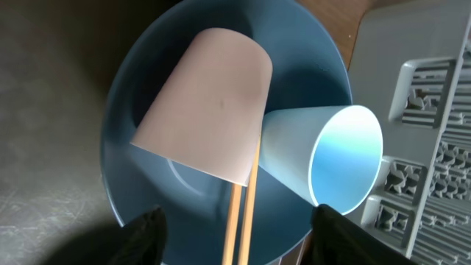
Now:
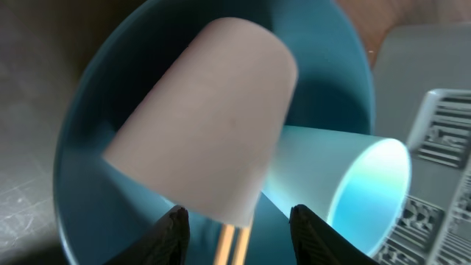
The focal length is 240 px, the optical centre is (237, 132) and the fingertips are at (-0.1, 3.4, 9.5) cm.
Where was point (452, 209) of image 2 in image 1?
[433, 164]
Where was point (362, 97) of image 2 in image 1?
[337, 77]
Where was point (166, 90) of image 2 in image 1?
[170, 89]
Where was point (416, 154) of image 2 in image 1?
[399, 121]
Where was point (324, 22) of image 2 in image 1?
[292, 20]
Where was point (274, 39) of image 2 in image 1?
[248, 40]
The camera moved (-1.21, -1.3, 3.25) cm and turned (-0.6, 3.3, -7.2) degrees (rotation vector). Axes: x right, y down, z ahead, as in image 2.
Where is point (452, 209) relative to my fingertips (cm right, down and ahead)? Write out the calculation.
Match in image 1: (433, 164)
Lens distortion: small
With the camera's turn undone = (433, 164) rotated by (0.6, -3.3, 7.2) degrees = (406, 183)
Parallax in x = 406 - 452 = -46 px
Pixels from centre = 406 - 237 = 169 px
Depth = (focal length * move right - pixels from centre * move ahead) / parallax = (240 * (-1.21) - 169 * 3.25) / (-46) = (-290.4 - 549.25) / (-46) = -839.65 / (-46) = 18.3 cm
Right of the camera ~ 16.7 cm
Down from the camera ~ 5.9 cm
Offset = (right, down, depth) - fingertips = (16.7, 5.9, 18.3) - (-0.1, 3.4, 9.5) = (16.8, 2.5, 8.8) cm
If I closed now, would that point be between the fingertips? no
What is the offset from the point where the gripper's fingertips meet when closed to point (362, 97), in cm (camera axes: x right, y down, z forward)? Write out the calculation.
Match in image 1: (337, 77)
Lens distortion: small
With the camera's turn undone = (337, 77) rotated by (0.6, -3.3, 7.2) degrees = (327, 87)
Parallax in x = 327 - 362 = -35 px
Pixels from centre = 327 - 237 = 90 px
Depth = (focal length * move right - pixels from centre * move ahead) / parallax = (240 * (-1.21) - 90 * 3.25) / (-35) = (-290.4 - 292.5) / (-35) = -582.9 / (-35) = 16.7 cm
Right of the camera = (x - centre x) * depth / focal length = (362 - 237) * 16.7 / 240 = 8.7 cm
Down from the camera = (y - centre y) * depth / focal length = (97 - 132) * 16.7 / 240 = -2.4 cm
Offset = (right, down, depth) - fingertips = (8.7, -2.4, 16.7) - (-0.1, 3.4, 9.5) = (8.8, -5.8, 7.2) cm
If I closed now, would that point be between the fingertips? no
